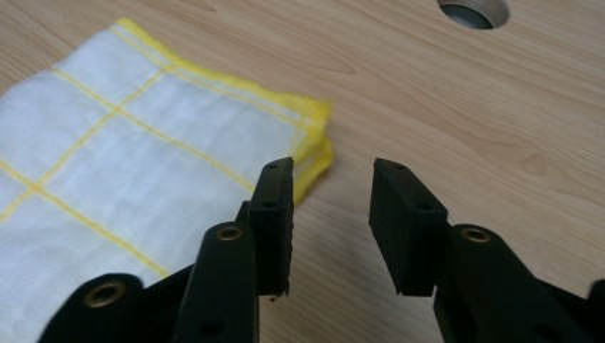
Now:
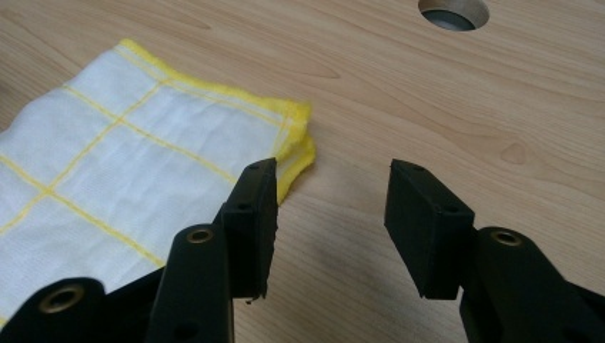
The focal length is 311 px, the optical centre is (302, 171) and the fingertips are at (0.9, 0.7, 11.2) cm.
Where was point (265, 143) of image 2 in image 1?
[279, 144]
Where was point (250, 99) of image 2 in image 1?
[262, 93]
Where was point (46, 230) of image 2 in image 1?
[35, 234]
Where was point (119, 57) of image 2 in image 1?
[115, 39]
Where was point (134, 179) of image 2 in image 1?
[135, 178]
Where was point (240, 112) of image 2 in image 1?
[252, 107]
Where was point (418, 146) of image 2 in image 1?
[438, 152]
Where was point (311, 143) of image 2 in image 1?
[329, 146]
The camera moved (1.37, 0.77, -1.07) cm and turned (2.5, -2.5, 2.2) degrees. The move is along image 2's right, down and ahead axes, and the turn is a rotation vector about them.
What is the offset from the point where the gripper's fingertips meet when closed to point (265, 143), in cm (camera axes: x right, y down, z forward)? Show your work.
Same point in image 1: (279, 144)
Lens distortion: small
Corrected for the turn = (279, 144) rotated by (-2.5, 2.5, -2.2) degrees = (292, 158)
Shift in x = 292 - 265 = 27 px
Pixels from centre = 292 - 302 = -10 px
Depth = (focal length · move right - pixels from centre · move ahead) / shift = (311 · 1.37 - (-10) · (-1.07)) / 27 = (426.07 - 10.7) / 27 = 415.37 / 27 = 15.4 cm
Right of the camera = (x - centre x) · depth / focal length = (265 - 302) · 15.4 / 311 = -1.8 cm
Down from the camera = (y - centre y) · depth / focal length = (143 - 171) · 15.4 / 311 = -1.4 cm
Offset = (right, down, depth) - fingertips = (-1.8, -1.4, 15.4) - (0.9, 0.7, 11.2) = (-2.7, -2.1, 4.2) cm
Would the fingertips close on that exact spot? no
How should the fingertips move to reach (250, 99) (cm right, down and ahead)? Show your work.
Same point in image 1: (262, 93)
Lens distortion: small
Corrected for the turn = (262, 93) rotated by (-2.5, 2.5, -2.2) degrees = (273, 109)
Shift in x = 273 - 250 = 23 px
Pixels from centre = 273 - 302 = -29 px
Depth = (focal length · move right - pixels from centre · move ahead) / shift = (311 · 1.37 - (-29) · (-1.07)) / 23 = (426.07 - 31.03) / 23 = 395.04 / 23 = 17.2 cm
Right of the camera = (x - centre x) · depth / focal length = (250 - 302) · 17.2 / 311 = -2.9 cm
Down from the camera = (y - centre y) · depth / focal length = (99 - 171) · 17.2 / 311 = -4.0 cm
Offset = (right, down, depth) - fingertips = (-2.9, -4.0, 17.2) - (0.9, 0.7, 11.2) = (-3.8, -4.7, 6.0) cm
Would the fingertips close on that exact spot? no
